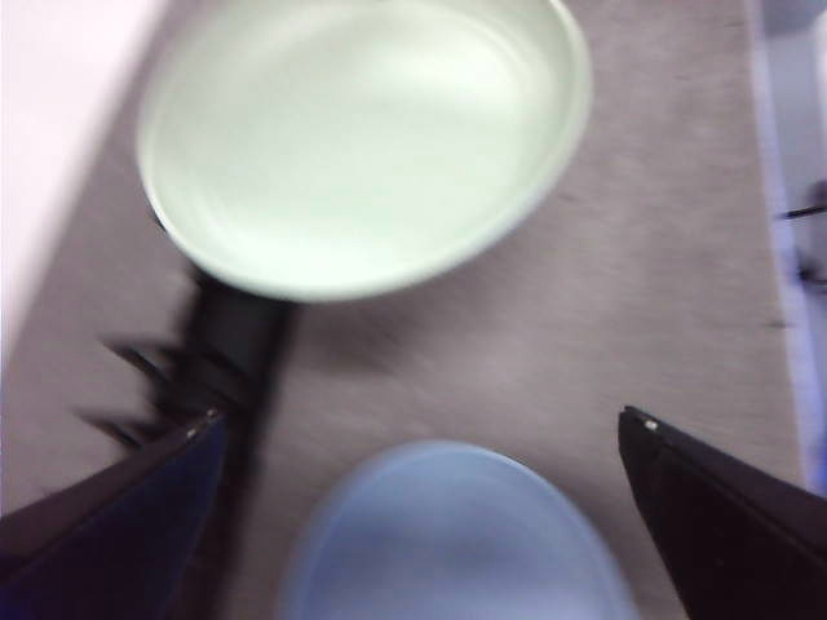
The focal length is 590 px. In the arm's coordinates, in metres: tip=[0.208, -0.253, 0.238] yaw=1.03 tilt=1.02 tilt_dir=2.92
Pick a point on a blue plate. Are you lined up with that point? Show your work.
Blue plate: at (452, 535)
Where the gripper would land, going straight down: (630, 581)
Error right in the image ≈ -0.096 m
Error up in the image ≈ 0.032 m
Image right, in the arm's axes = (cos(yaw), sin(yaw)) = (cos(1.03), sin(1.03)) = (0.515, 0.857)
Image up, in the arm's axes = (-sin(yaw), cos(yaw)) = (-0.857, 0.515)
Move = error right × image right + error up × image up = -0.096 × (0.515, 0.857) + 0.032 × (-0.857, 0.515) = (-0.077, -0.066) m
New position = tip + move = (0.208, -0.253) + (-0.077, -0.066) = (0.131, -0.319) m
Distance to move = √((-0.077)² + (-0.066)²) = 0.101 m
Lined up (within 0.02 m)? 0.101 ≥ 0.02, so no
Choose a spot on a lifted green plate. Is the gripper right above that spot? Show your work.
Lifted green plate: at (363, 144)
Where the gripper would land, going straight down: (630, 581)
Error right in the image ≈ -0.071 m
Error up in the image ≈ 0.206 m
Image right, in the arm's axes = (cos(yaw), sin(yaw)) = (cos(1.03), sin(1.03)) = (0.515, 0.857)
Image up, in the arm's axes = (-sin(yaw), cos(yaw)) = (-0.857, 0.515)
Move = error right × image right + error up × image up = -0.071 × (0.515, 0.857) + 0.206 × (-0.857, 0.515) = (-0.213, 0.045) m
New position = tip + move = (0.208, -0.253) + (-0.213, 0.045) = (-0.005, -0.208) m
Distance to move = √((-0.213)² + 0.045²) = 0.218 m
Lined up (within 0.02 m)? 0.218 ≥ 0.02, so no
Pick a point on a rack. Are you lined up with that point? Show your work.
Rack: at (213, 363)
Where the gripper would land, going straight down: (630, 581)
Error right in the image ≈ -0.258 m
Error up in the image ≈ 0.161 m
Image right, in the arm's axes = (cos(yaw), sin(yaw)) = (cos(1.03), sin(1.03)) = (0.515, 0.857)
Image up, in the arm's axes = (-sin(yaw), cos(yaw)) = (-0.857, 0.515)
Move = error right × image right + error up × image up = -0.258 × (0.515, 0.857) + 0.161 × (-0.857, 0.515) = (-0.271, -0.138) m
New position = tip + move = (0.208, -0.253) + (-0.271, -0.138) = (-0.063, -0.391) m
Distance to move = √((-0.271)² + (-0.138)²) = 0.304 m
Lined up (within 0.02 m)? 0.304 ≥ 0.02, so no
